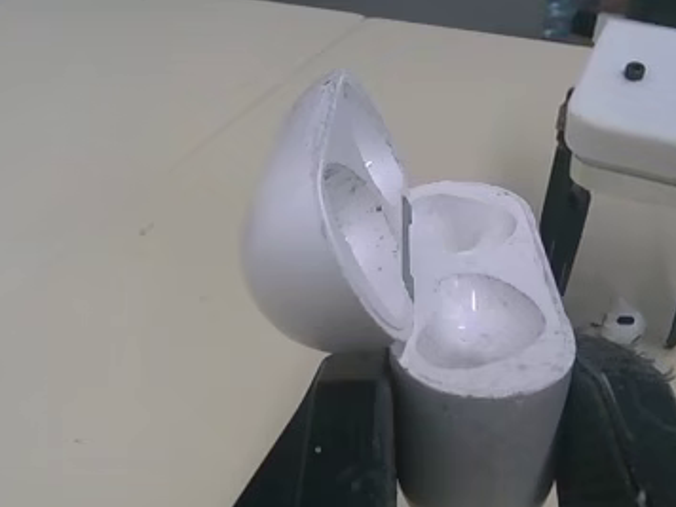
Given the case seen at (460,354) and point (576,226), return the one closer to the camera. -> the case seen at (460,354)
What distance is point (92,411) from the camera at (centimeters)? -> 24.5 cm
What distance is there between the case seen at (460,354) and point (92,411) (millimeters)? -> 193 mm
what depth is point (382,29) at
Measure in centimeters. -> 64.9 cm
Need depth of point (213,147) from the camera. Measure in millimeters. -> 425 mm
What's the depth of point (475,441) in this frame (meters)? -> 0.076 m
